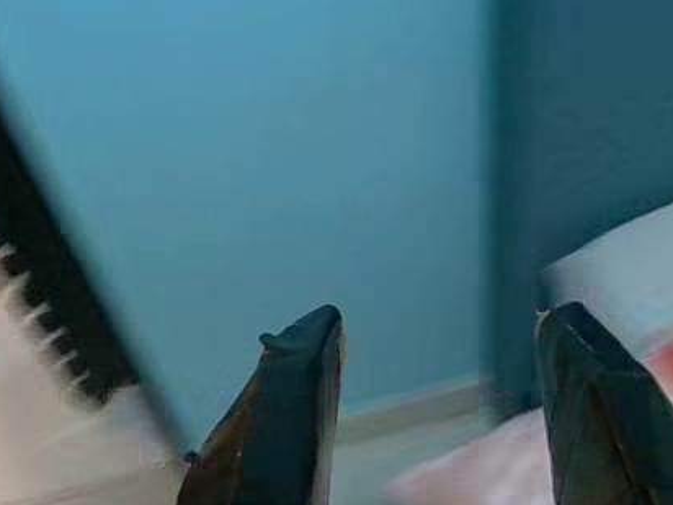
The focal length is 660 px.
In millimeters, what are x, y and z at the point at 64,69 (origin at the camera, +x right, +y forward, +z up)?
(-227, 569, 153)

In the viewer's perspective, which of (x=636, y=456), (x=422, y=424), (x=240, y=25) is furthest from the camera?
(x=422, y=424)

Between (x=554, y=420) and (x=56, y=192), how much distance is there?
64.0cm

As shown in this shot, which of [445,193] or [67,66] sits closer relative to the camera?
[67,66]

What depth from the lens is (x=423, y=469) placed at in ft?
1.482

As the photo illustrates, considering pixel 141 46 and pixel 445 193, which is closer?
pixel 141 46

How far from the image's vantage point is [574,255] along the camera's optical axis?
67.1 centimetres

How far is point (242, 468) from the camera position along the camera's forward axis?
69 mm

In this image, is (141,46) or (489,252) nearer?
(141,46)

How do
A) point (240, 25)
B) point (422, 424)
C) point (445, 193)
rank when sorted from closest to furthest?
point (240, 25)
point (445, 193)
point (422, 424)

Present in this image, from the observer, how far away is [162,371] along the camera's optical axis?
835mm

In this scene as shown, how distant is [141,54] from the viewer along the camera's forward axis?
568 millimetres

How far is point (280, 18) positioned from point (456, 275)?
1.246 ft

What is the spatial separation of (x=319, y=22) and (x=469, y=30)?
13.7cm

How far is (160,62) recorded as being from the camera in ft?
1.889

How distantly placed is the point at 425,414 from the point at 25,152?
619mm

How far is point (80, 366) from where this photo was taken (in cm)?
95.6

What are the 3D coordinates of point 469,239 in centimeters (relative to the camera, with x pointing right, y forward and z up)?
(15.7, 76.9, 1.5)

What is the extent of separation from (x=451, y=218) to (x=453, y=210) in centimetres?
1.2

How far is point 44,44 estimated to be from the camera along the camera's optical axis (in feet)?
1.817

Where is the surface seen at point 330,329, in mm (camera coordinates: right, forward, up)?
(-1, 96, -11)

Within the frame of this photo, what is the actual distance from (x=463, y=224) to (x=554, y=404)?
67.2 cm

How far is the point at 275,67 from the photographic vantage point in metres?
0.591
